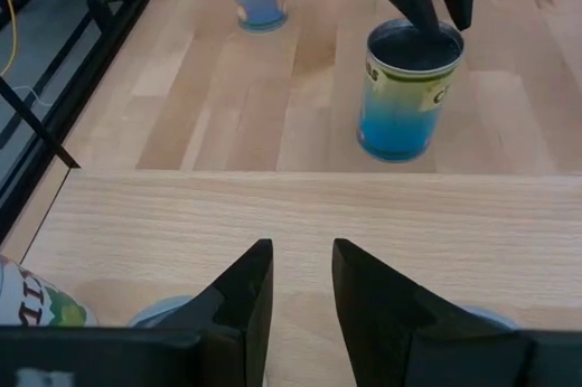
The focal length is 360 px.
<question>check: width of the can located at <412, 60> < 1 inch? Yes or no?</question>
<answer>no</answer>
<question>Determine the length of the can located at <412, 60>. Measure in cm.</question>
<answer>10.7</answer>
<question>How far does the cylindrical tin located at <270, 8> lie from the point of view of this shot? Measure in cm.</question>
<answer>44.7</answer>
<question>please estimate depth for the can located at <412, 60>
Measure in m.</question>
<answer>0.251</answer>
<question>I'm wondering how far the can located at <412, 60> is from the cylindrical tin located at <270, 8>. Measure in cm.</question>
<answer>25.7</answer>
